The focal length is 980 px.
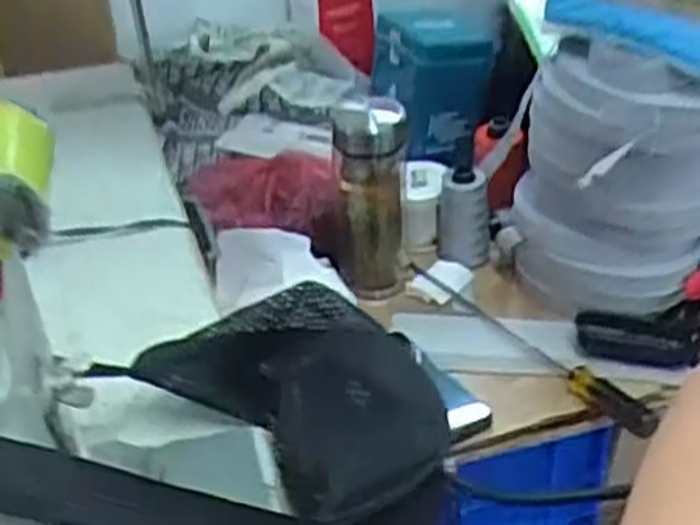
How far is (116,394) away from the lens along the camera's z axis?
1.835ft

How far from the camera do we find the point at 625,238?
1051 mm

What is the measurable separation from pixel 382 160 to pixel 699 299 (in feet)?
1.27

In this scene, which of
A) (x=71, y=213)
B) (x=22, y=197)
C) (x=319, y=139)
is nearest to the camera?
(x=22, y=197)

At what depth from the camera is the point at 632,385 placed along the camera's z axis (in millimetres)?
968

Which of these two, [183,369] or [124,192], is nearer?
[183,369]

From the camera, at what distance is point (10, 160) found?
1.161 feet

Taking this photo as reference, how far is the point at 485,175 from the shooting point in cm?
124.4

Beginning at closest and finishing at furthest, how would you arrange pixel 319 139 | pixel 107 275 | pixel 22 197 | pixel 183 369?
pixel 22 197 → pixel 183 369 → pixel 107 275 → pixel 319 139

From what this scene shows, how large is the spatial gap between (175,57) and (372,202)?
366 mm

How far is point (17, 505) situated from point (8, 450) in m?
0.02

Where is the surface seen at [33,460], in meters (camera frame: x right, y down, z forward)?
(-0.111, 0.069, 0.341)

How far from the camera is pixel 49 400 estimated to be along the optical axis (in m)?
0.40

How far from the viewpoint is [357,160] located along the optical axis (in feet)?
3.57

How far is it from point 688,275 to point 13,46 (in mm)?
847

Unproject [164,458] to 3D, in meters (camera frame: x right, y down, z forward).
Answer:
(-0.102, 0.108, 0.537)

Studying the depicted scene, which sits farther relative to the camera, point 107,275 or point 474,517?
point 474,517

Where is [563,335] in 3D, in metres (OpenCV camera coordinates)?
(0.215, 0.073, 0.996)

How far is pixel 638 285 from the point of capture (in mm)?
1072

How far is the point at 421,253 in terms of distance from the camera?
1.18 metres

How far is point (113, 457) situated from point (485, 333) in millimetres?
553

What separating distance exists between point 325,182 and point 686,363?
434mm

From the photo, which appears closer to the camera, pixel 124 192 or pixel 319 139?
pixel 124 192
